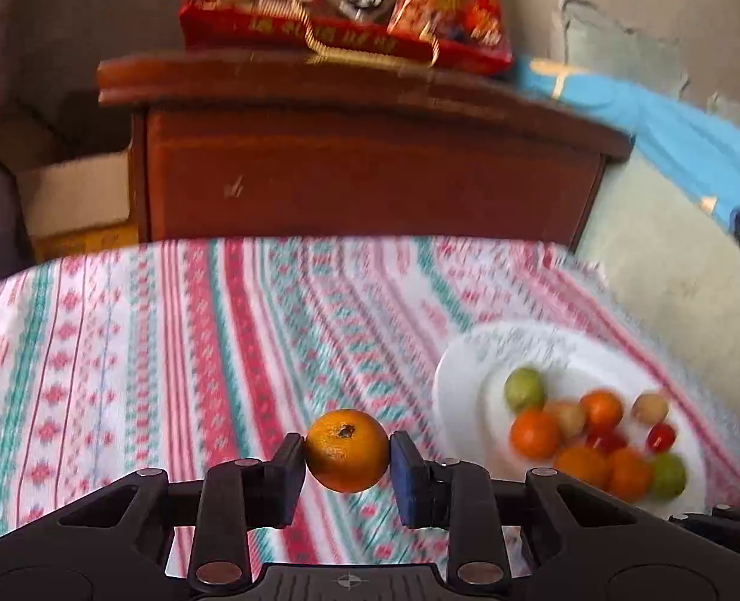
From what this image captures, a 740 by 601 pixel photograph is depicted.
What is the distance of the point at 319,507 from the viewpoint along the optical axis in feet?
0.652

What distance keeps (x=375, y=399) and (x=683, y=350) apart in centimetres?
34.3

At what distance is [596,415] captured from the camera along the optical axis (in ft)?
0.828

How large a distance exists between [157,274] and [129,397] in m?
0.113

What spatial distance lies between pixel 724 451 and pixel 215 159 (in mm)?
468

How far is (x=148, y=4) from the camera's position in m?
0.510

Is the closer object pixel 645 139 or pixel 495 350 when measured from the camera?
pixel 495 350

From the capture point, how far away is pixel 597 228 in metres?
0.485

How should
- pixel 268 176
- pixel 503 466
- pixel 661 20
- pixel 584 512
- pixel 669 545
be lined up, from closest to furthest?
pixel 669 545 < pixel 584 512 < pixel 503 466 < pixel 268 176 < pixel 661 20

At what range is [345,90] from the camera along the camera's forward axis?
29.3cm

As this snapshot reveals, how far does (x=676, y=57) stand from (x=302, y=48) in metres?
0.900

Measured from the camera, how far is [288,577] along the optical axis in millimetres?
57

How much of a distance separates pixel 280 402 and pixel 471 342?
0.141 metres

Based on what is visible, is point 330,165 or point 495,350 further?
point 330,165

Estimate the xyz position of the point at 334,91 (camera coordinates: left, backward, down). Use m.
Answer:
(0.024, -0.292, -0.149)

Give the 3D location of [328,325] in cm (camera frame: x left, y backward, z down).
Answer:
(2.9, -31.2, 1.8)

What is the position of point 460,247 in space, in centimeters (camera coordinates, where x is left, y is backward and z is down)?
(-8.8, -42.3, -5.2)

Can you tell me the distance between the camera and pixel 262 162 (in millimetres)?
319

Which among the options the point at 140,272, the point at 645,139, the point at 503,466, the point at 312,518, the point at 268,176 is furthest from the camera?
the point at 645,139

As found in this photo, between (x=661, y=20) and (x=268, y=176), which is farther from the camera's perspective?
(x=661, y=20)

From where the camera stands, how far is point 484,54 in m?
0.506

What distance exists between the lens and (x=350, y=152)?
1.109 feet

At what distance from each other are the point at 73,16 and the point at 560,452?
2.641 feet
